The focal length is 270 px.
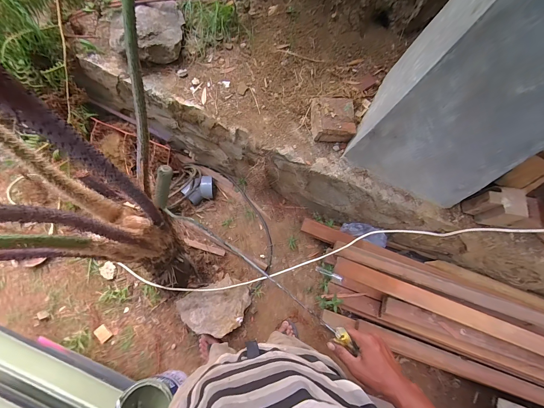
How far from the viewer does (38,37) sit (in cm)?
104.4

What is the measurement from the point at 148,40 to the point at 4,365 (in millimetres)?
1327

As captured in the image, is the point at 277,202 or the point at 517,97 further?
the point at 277,202

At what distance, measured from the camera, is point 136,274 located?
1.266 meters

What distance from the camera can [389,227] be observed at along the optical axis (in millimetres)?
1248

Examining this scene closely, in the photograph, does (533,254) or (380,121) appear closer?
(380,121)

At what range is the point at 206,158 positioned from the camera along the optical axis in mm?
1450

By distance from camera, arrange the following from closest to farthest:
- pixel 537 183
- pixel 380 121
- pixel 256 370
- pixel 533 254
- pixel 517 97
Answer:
pixel 256 370 → pixel 517 97 → pixel 380 121 → pixel 537 183 → pixel 533 254

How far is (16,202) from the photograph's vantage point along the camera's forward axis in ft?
4.627

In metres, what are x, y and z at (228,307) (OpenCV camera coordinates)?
(-0.200, 0.478, 1.227)

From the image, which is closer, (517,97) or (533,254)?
(517,97)

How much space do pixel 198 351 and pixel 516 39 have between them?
4.890 ft

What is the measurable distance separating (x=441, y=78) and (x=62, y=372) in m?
1.540

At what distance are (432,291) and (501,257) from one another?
34.4 cm

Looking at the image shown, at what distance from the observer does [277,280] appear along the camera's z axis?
1.329 metres

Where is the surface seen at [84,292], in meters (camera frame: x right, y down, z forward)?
(-0.913, 0.433, 1.279)

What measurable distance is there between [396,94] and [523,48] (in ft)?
0.995

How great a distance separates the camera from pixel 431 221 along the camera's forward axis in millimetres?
1122

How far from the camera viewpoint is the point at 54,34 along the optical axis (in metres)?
1.113

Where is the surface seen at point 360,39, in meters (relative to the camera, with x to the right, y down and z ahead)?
(0.404, -0.747, 1.261)

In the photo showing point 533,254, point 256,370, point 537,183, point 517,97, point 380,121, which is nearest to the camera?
point 256,370

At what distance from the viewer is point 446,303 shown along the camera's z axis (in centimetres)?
114.0

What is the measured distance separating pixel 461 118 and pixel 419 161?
0.721 ft
